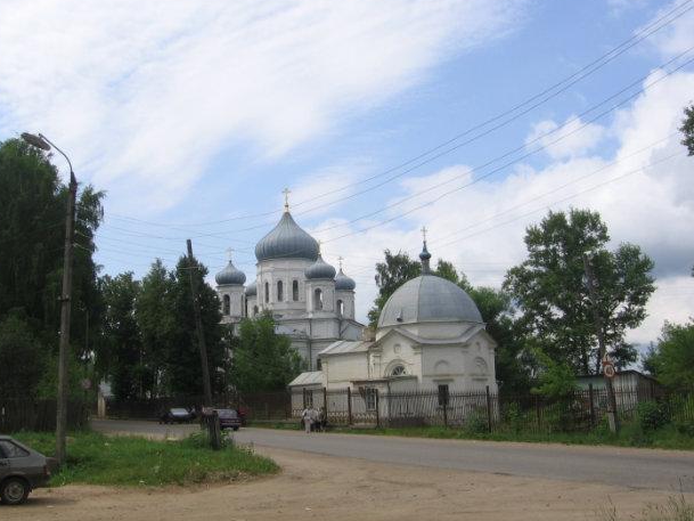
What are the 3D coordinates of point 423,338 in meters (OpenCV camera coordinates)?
(4.50, 4.58, 49.38)

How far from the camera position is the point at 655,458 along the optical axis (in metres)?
20.8

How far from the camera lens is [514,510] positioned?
12.4 meters

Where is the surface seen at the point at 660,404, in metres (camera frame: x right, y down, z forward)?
(9.85, 4.52, 26.48)

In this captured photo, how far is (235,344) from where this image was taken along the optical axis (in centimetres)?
6207

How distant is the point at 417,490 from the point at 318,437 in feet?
69.8

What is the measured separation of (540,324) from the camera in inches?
2263

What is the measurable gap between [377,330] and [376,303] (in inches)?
821

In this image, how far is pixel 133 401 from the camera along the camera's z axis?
206ft

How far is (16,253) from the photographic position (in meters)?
40.2

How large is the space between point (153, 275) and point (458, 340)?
24944 millimetres

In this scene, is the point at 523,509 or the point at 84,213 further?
the point at 84,213

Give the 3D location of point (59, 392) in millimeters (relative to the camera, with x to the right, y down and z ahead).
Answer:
(-6816, 3139, 19642)

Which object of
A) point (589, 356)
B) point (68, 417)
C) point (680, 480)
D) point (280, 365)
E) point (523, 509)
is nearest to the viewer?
point (523, 509)

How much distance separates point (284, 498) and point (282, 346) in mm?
53008

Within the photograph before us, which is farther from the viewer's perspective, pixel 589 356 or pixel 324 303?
pixel 324 303

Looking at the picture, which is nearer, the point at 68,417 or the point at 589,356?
the point at 68,417

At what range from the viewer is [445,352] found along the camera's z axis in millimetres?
48754

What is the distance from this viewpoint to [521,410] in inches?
1269

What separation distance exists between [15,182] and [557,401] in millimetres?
27241

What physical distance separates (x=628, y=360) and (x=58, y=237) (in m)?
39.2

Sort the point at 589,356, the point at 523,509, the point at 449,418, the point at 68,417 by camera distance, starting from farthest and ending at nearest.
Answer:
the point at 589,356 → the point at 449,418 → the point at 68,417 → the point at 523,509

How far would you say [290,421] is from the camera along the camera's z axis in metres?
50.4
